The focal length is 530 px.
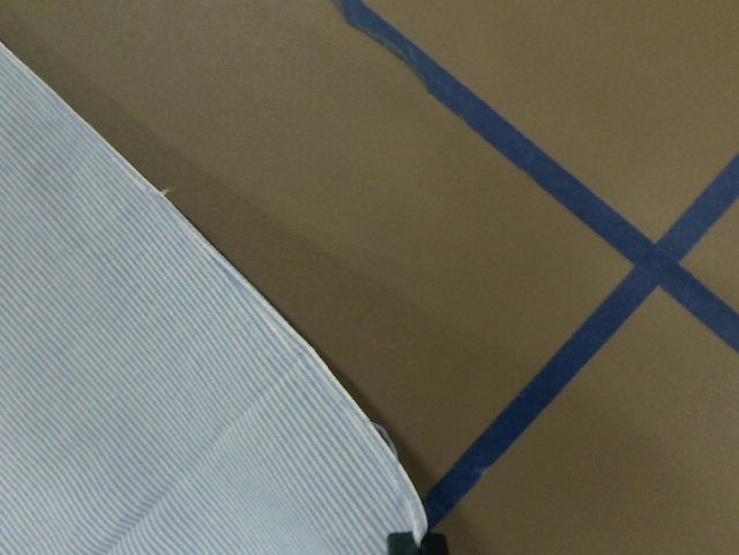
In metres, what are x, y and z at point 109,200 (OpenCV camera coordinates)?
(-0.103, -0.030, 0.210)

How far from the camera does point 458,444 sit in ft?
0.631

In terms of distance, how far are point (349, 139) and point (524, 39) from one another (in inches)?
2.86

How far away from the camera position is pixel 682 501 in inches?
7.17

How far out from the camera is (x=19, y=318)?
0.690 feet

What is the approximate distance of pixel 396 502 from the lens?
0.175 m

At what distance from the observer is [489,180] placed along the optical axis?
0.634ft

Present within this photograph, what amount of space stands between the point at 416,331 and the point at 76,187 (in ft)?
0.476

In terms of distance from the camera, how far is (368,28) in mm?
200

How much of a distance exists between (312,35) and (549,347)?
0.145m

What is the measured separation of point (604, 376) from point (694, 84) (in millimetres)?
106

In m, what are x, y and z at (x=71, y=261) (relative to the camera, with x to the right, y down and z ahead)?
(-0.117, -0.005, 0.208)

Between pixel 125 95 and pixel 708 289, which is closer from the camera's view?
pixel 708 289

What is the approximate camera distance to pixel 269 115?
8.05 inches

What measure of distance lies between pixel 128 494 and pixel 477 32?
8.32 inches

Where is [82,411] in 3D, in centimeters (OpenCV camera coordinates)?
(-11.0, 5.2, 20.4)

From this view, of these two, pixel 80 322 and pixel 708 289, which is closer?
pixel 708 289

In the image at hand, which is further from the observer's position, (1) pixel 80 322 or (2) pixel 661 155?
(1) pixel 80 322

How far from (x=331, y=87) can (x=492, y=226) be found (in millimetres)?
80

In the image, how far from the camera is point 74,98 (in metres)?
0.215

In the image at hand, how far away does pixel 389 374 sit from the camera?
0.643ft
